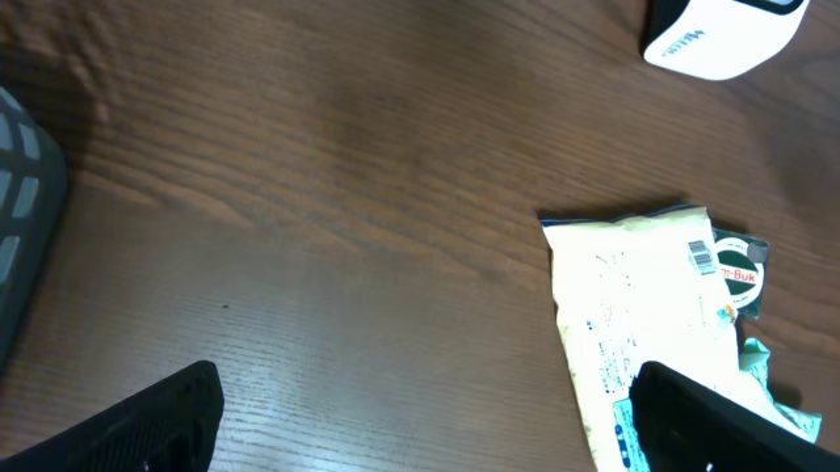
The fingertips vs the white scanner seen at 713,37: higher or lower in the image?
Lower.
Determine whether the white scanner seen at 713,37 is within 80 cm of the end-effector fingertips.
Yes.
